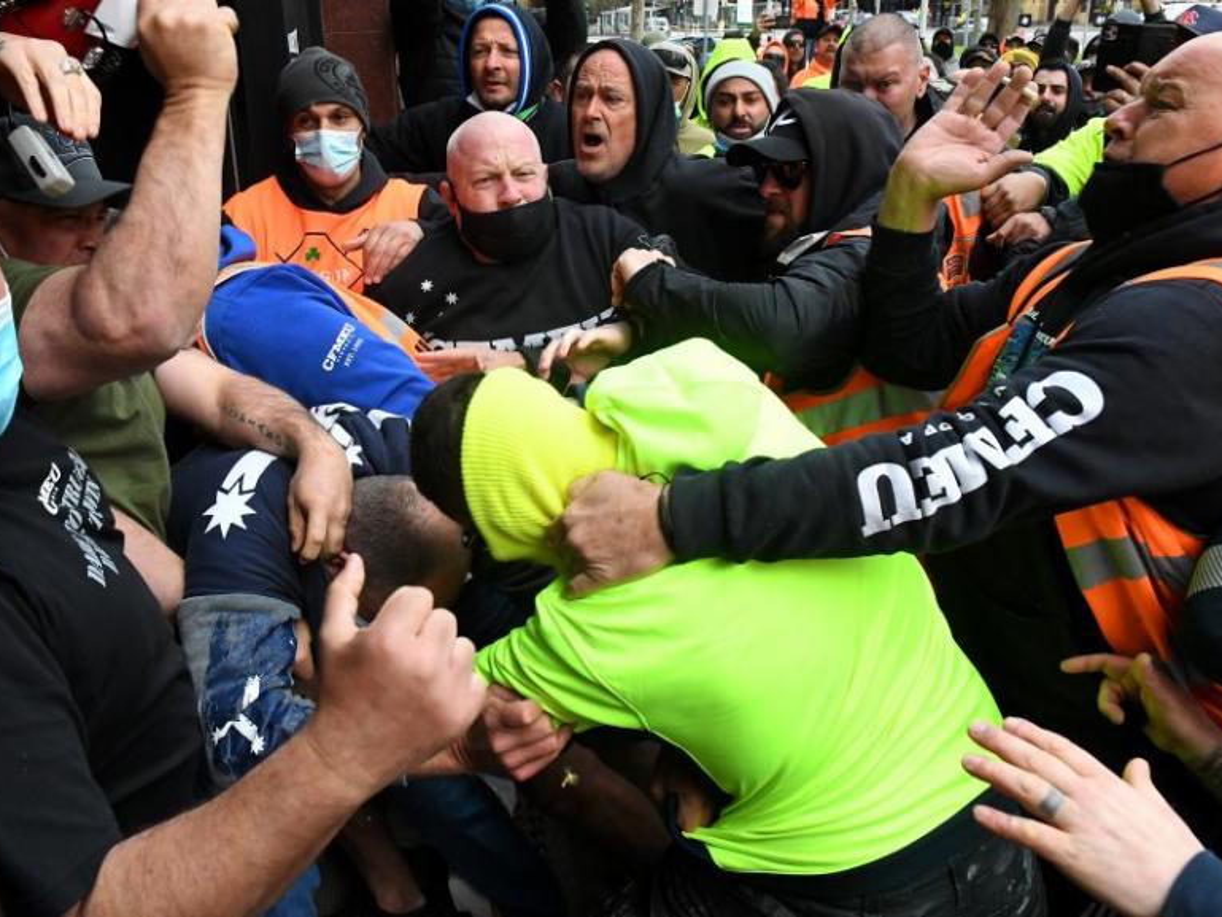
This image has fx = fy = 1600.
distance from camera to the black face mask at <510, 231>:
253cm
